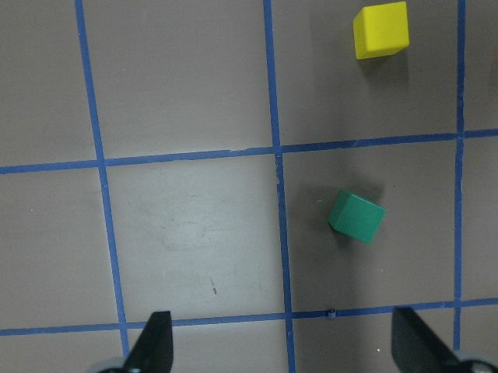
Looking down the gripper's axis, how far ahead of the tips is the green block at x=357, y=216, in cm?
28.6 centimeters
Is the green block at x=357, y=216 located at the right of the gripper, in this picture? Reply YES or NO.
YES
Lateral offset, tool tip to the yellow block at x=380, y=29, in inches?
right by 5.3 inches
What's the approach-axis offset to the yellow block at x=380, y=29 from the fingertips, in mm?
280 millimeters
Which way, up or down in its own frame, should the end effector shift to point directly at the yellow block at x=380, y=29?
up
